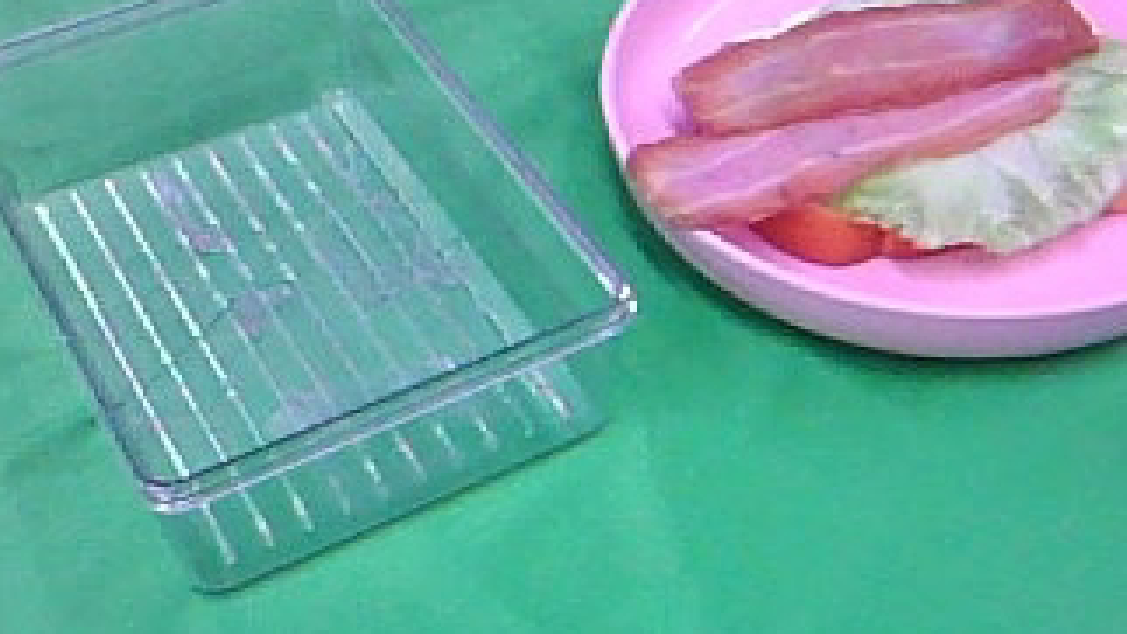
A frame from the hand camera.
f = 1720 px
The bacon near (873, 54), length end to end? Report lengths in mm. Just the number.

126

Give the depth of the bacon near (873, 54) relative to the camera. Report lengths in mm. Just the number.

525

